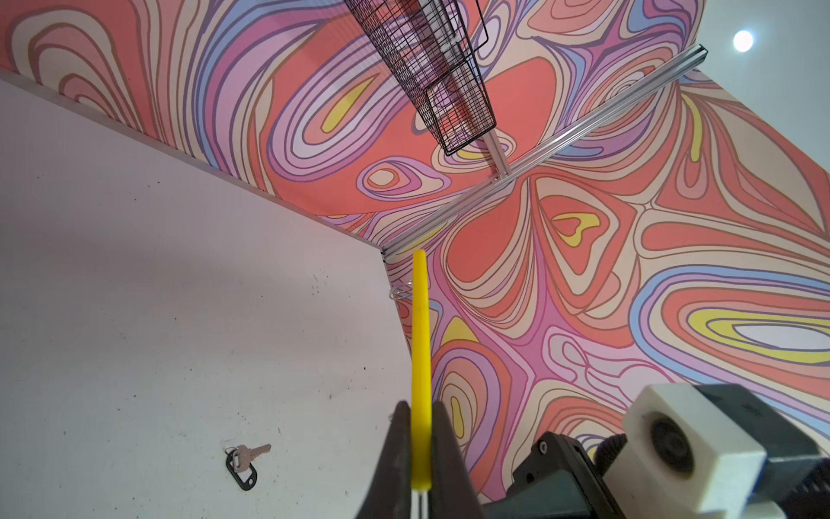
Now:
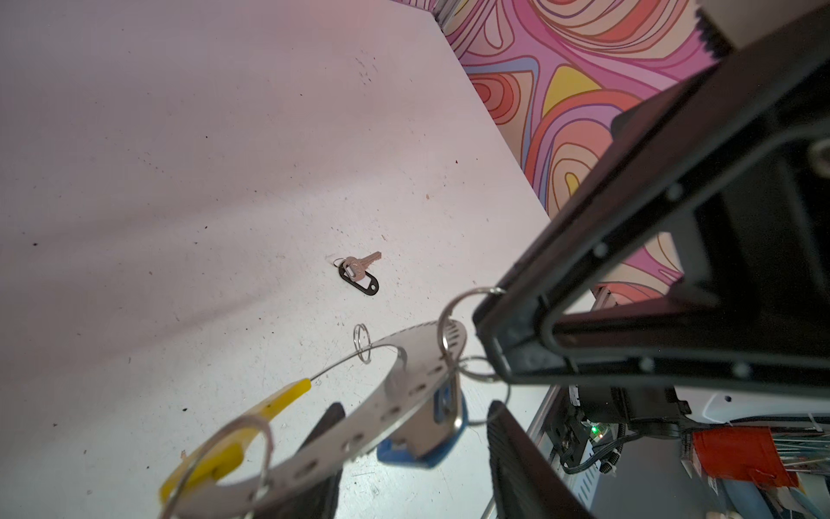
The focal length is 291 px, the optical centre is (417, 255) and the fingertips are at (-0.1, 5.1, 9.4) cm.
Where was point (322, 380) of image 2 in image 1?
out of view
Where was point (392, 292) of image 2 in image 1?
[266, 490]
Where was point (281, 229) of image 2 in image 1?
[194, 407]
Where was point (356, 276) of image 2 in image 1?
[240, 466]
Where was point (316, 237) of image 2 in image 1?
[221, 420]
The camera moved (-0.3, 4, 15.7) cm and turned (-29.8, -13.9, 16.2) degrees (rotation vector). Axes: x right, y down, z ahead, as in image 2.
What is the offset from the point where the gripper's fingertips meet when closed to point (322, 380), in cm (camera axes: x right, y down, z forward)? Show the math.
In image 1: out of view, so can't triangulate
Estimated depth ≈ 26.2 cm
Right of the camera ≈ -8.6 cm
Down from the camera ≈ 10.6 cm
Offset = (right, down, depth) - fingertips = (-8.6, 10.6, 26.2) - (-0.1, 5.1, 9.4) = (-8.5, 5.5, 16.8) cm
Between the fingers? no
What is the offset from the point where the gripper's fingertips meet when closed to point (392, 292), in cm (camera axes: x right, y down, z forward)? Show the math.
In image 1: (266, 490)
Lens distortion: small, but non-square pixels can throw off triangulation
Estimated depth ≈ 33.7 cm
Right of the camera ≈ -2.9 cm
Down from the camera ≈ 4.1 cm
Offset = (right, down, depth) - fingertips = (-2.9, 4.1, 33.7) - (-0.1, 5.1, 9.4) = (-2.8, -1.0, 24.3) cm
Between the fingers? no
